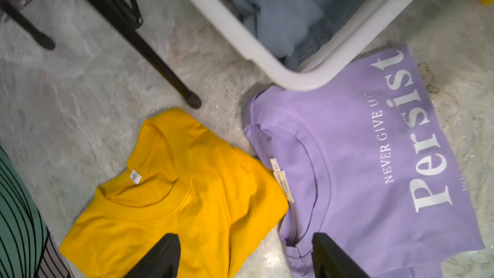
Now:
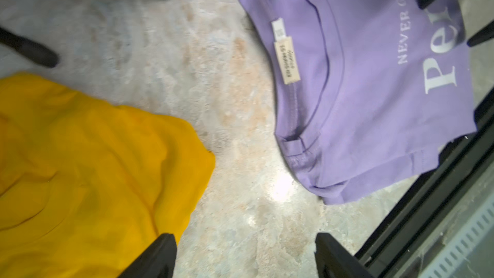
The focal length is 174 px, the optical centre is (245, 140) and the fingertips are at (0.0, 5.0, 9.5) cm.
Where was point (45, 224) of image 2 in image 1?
[158, 212]
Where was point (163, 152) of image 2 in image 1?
[254, 188]
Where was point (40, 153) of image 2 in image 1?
[173, 163]
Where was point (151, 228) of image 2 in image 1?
[227, 243]
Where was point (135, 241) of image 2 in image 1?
[212, 249]
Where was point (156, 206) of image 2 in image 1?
[235, 227]
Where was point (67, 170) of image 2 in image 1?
[186, 180]
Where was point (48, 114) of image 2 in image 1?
[187, 140]
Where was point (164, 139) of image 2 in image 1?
[257, 179]
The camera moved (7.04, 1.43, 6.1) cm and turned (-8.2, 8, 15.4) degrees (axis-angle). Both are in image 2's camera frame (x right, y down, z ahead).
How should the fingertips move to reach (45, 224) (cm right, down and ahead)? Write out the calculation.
Same point in image 1: (158, 212)
Lens distortion: small
Corrected for the turn = (158, 212) rotated by (8.2, -8, -15.4) degrees = (152, 212)
Shift in x = 152 − 45 = 107 px
Pixels from centre = 152 − 245 = -93 px
Depth = (focal length × move right − pixels from centre × move ahead) / shift = (174 × 7.04 − (-93) × 6.1) / 107 = (1224.96 − (-567.3)) / 107 = 1792.26 / 107 = 16.8 cm
Right of the camera ≈ -19.4 cm
Down from the camera ≈ 7.5 cm
From the fingertips = (right, down, depth) − fingertips = (-19.4, 7.5, 16.8) − (0.0, 5.0, 9.5) = (-19.4, 2.5, 7.3) cm
Is that point where the fingertips would close? no
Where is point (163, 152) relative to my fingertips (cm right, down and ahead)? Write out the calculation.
Same point in image 1: (254, 188)
Lens distortion: small
Corrected for the turn = (254, 188) rotated by (8.2, -8, -15.4) degrees = (239, 161)
Shift in x = 239 − 163 = 76 px
Pixels from centre = 239 − 245 = -6 px
Depth = (focal length × move right − pixels from centre × move ahead) / shift = (174 × 7.04 − (-6) × 6.1) / 76 = (1224.96 − (-36.6)) / 76 = 1261.56 / 76 = 16.6 cm
Right of the camera = (x − centre x) × depth / focal length = (163 − 245) × 16.6 / 174 = -7.8 cm
Down from the camera = (y − centre y) × depth / focal length = (152 − 140) × 16.6 / 174 = 1.1 cm
From the fingertips = (right, down, depth) − fingertips = (-7.8, 1.1, 16.6) − (0.0, 5.0, 9.5) = (-7.8, -3.9, 7.1) cm
Is that point where the fingertips would close? no
